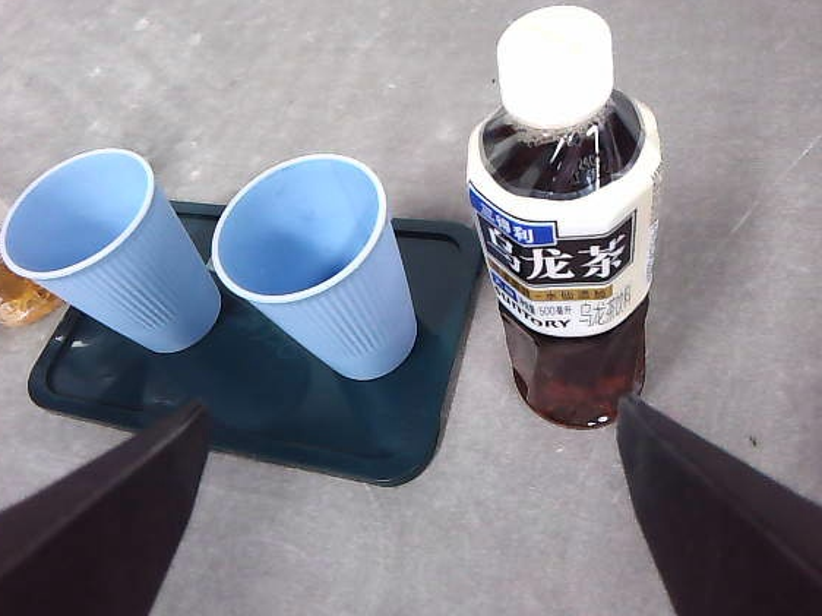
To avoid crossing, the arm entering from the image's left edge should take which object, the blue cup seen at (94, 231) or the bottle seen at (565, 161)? The blue cup
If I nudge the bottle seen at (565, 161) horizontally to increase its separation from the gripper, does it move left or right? Right
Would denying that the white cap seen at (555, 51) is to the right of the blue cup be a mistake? Yes
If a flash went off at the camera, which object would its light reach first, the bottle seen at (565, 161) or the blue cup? The bottle
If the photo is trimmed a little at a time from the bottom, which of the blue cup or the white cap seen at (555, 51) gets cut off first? The blue cup
